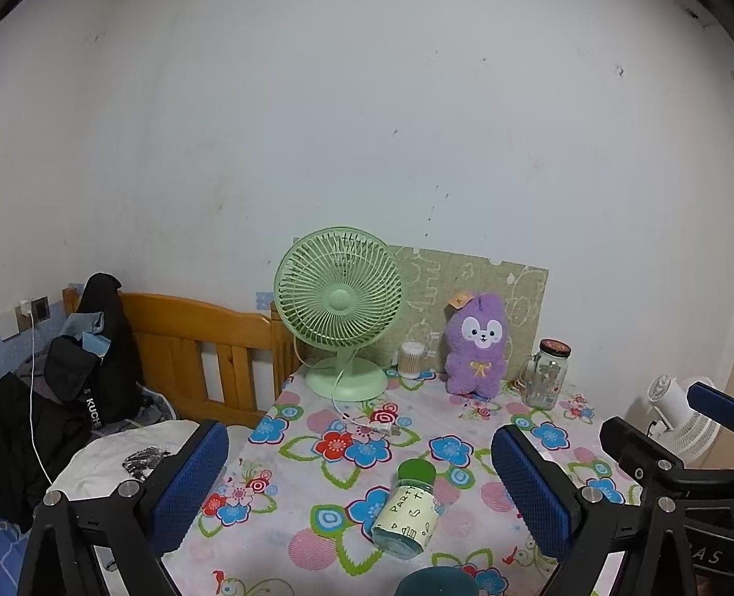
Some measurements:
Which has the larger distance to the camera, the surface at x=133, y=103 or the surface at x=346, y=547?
the surface at x=133, y=103
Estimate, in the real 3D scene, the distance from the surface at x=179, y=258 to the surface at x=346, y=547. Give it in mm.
768 mm
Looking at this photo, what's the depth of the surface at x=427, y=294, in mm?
702 mm
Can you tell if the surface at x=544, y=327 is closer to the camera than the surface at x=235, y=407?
yes
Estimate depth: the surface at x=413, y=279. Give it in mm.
698 mm
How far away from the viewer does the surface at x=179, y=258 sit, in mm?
733 mm
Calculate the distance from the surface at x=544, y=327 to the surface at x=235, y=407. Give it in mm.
841 mm
